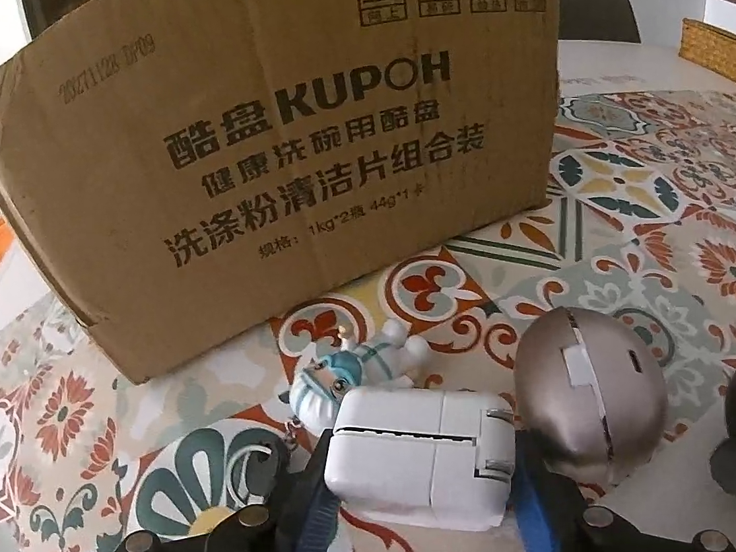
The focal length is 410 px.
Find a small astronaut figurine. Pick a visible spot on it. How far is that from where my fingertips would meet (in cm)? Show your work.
Where the fingertips would meet: at (424, 442), depth ≈ 13.1 cm
Small astronaut figurine: at (383, 360), depth ≈ 13.8 cm
Forward = object depth - fingertip depth = 13.8 - 13.1 = 0.7 cm
Right of the fingertips ≈ -1.4 cm
Down from the fingertips ≈ -2.7 cm
Distance = √(forward² + right² + down²) = √(0.7² + (-1.4)² + (-2.7)²) = 3.1 cm
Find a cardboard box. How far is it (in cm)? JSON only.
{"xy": [281, 113], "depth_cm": 10.9}
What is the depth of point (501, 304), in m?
0.172
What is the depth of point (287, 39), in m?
0.092
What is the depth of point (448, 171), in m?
0.162
